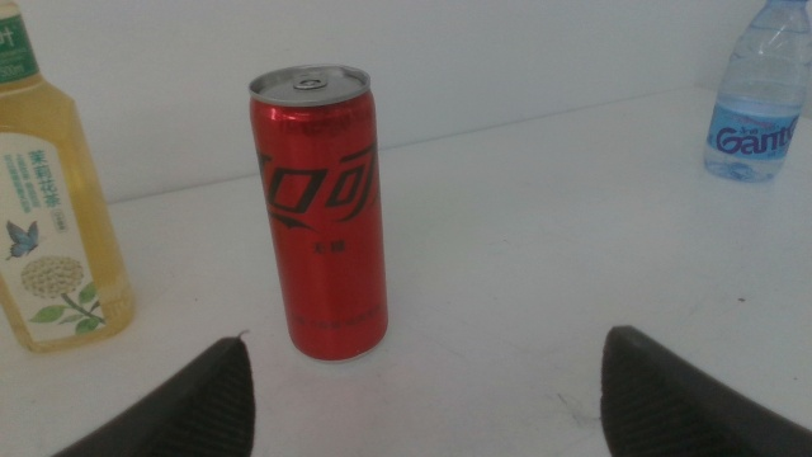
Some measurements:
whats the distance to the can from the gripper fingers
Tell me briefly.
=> The can is located 151 millimetres from the end effector's fingertips.
